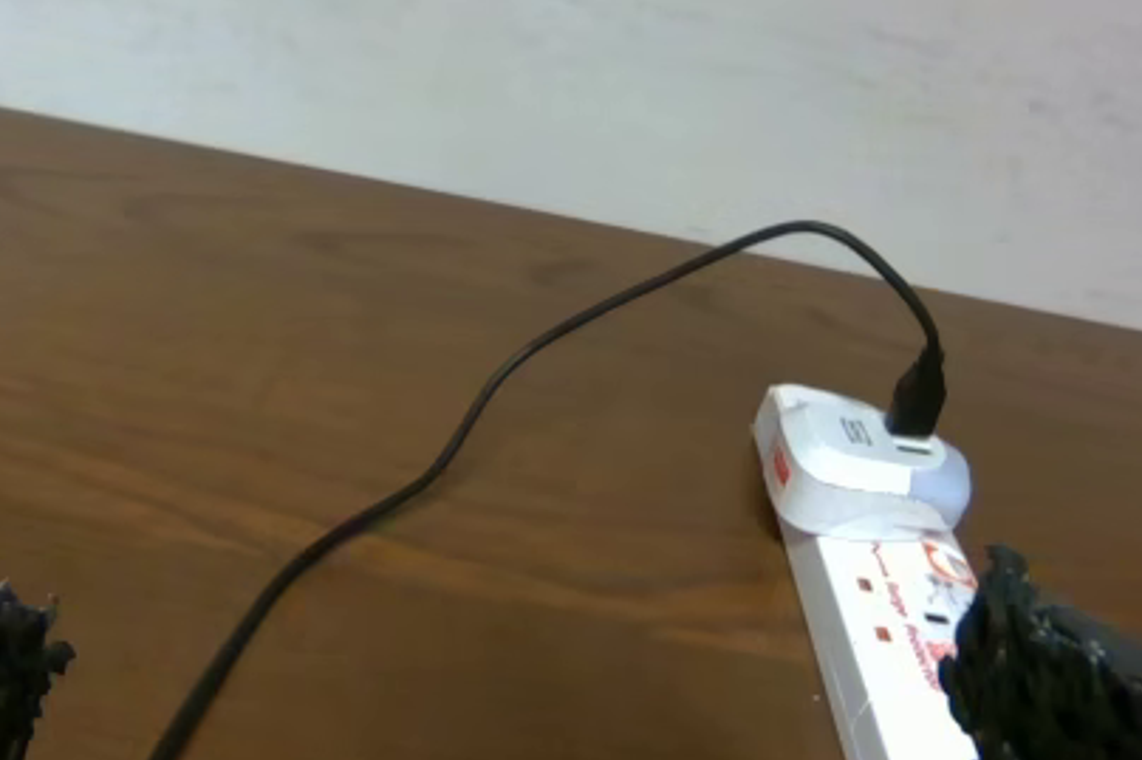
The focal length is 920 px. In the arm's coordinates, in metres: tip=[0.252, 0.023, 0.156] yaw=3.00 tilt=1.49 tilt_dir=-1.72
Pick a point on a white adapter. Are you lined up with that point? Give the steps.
White adapter: pixel (866, 487)
Going straight down, the gripper lands: below the image
Gap right in the image ~ 0.154 m
Gap up in the image ~ 0.198 m
Image right, in the arm's axes = (cos(yaw), sin(yaw)) = (cos(3.00), sin(3.00)) = (-0.990, 0.141)
Image up, in the arm's axes = (-sin(yaw), cos(yaw)) = (-0.141, -0.990)
Move = gap right * image right + gap up * image up = 0.154 * (-0.990, 0.141) + 0.198 * (-0.141, -0.990) = (-0.180, -0.174) m
Goal = tip + move = (0.252, 0.023) + (-0.180, -0.174) = (0.072, -0.151) m
Length of the move = sqrt((-0.180)**2 + (-0.174)**2) = 0.250 m
Lined up (within 0.02 m)? 0.250 >= 0.02, so no
